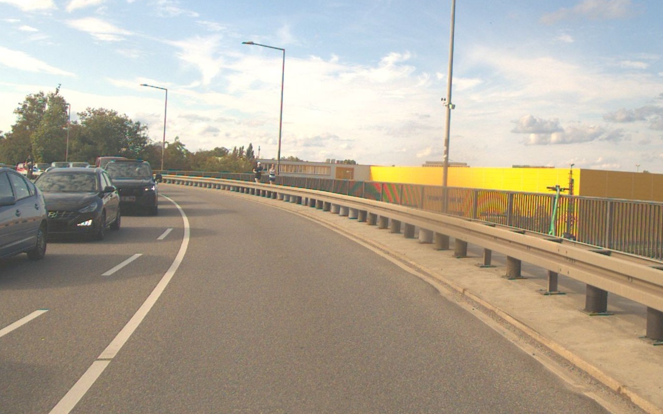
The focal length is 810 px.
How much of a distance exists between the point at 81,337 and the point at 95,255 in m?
7.23

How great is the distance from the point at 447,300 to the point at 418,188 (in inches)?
688

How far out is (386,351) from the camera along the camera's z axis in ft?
22.3

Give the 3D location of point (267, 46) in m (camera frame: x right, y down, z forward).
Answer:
(-3.93, -9.41, 49.39)

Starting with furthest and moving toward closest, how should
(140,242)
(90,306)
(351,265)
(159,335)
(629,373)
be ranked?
(140,242) → (351,265) → (90,306) → (159,335) → (629,373)

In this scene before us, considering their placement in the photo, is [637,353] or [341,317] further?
[341,317]

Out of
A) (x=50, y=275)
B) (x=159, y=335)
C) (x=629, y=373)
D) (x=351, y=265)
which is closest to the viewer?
(x=629, y=373)

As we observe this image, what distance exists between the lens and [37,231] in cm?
1316

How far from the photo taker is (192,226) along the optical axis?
20.9 metres

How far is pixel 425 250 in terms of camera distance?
1440 centimetres

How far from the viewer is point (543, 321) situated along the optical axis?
7761 millimetres

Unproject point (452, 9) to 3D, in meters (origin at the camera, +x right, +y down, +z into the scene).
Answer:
(3.76, -5.84, 24.73)

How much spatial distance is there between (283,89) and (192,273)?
128 ft

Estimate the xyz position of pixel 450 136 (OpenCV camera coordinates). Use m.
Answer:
(3.69, -2.08, 24.92)

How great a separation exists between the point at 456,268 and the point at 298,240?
19.5 ft

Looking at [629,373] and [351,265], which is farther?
[351,265]

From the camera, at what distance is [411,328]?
7.75 m

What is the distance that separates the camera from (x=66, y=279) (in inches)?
441

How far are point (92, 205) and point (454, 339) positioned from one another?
37.3ft

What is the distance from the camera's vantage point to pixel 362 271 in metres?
12.1

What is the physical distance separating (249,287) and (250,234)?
26.9 ft

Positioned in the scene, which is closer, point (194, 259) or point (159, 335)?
point (159, 335)

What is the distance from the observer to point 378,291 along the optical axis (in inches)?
399
